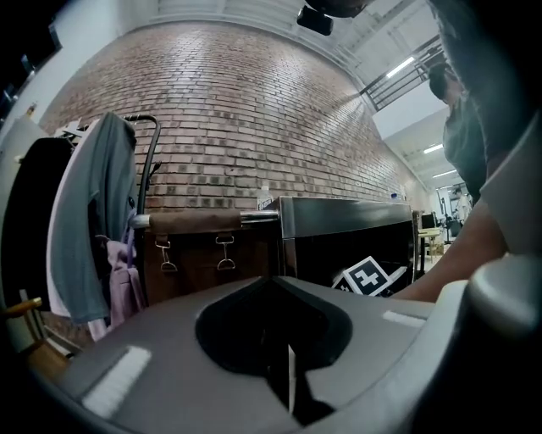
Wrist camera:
Distance of the spot at (200, 163) from camera < 100 centimeters? Reply YES or NO. Answer: YES
Tell me which of the spot at (240, 266) and the spot at (349, 196) is more distant from the lens. Answer in a sentence. Answer: Measured from the camera, the farther of the spot at (240, 266) and the spot at (349, 196) is the spot at (349, 196).
Can you estimate how far the spot at (225, 236) is from the spot at (240, 266)? Answer in a sentence. Answer: Measured in 3D, the distance from the spot at (240, 266) to the spot at (225, 236) is 6.9 centimeters.
How far does the camera sit from the spot at (209, 190)? Answer in a sentence. Answer: The distance between the lens and the spot at (209, 190) is 61.5 centimeters.
Give me the depth of the spot at (306, 108). Answer in a sentence. Answer: The camera sees the spot at (306, 108) at a depth of 101.0 centimeters.
Please estimate how far the spot at (176, 219) lies from the spot at (200, 163). Answer in a sentence. Answer: Taking depth into account, the spot at (176, 219) and the spot at (200, 163) are 57.2 centimeters apart.
I need to know if the spot at (225, 236) is closer than 50 centimeters to the camera. Reply YES or NO. Answer: YES
